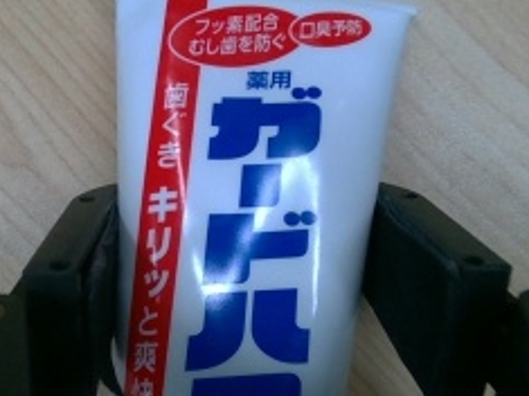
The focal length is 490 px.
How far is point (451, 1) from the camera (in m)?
0.110
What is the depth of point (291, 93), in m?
0.078
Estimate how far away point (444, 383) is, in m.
0.070
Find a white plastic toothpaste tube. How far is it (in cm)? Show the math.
Pixel: (259, 64)
Edge pixels: (120, 212), (370, 214)
Apparent size = √((370 - 120)² + (214 - 212)²) = 250 px
True size ≈ 4.2 cm
Distance = focal length × true size / apparent size = 490 × 4.2 / 250 = 8.2 cm
